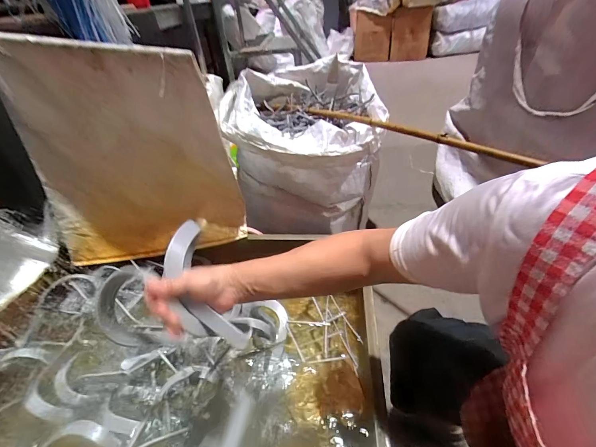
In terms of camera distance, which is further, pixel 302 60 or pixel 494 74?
pixel 302 60

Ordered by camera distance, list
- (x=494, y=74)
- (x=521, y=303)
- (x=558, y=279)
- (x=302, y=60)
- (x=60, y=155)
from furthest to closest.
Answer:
(x=302, y=60) > (x=494, y=74) > (x=60, y=155) > (x=521, y=303) > (x=558, y=279)

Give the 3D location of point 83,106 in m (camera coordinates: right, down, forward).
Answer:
(-0.493, -0.269, 0.680)

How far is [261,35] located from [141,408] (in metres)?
2.341

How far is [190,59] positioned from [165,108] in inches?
5.55

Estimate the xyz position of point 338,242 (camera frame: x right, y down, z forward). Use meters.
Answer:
(0.053, 0.024, 0.386)

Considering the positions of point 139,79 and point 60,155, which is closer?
point 139,79

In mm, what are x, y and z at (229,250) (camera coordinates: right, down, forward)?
(-202, 79, 871)

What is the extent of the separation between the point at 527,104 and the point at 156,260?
1.110 m

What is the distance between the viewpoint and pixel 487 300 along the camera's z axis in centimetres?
24.1

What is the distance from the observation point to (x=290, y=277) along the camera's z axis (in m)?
0.394

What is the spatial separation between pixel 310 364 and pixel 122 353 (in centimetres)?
41.7

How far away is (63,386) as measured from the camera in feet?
1.970

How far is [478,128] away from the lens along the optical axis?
1040 millimetres

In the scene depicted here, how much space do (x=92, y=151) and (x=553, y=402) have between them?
944 millimetres

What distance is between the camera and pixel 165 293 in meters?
0.369

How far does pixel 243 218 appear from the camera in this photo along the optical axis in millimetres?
916

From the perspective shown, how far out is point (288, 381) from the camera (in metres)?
0.595

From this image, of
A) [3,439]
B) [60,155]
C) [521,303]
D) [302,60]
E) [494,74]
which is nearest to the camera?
[521,303]

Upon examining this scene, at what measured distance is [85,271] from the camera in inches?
33.40

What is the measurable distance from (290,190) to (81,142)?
1.764 ft

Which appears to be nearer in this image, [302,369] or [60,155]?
[302,369]

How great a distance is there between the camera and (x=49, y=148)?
745mm
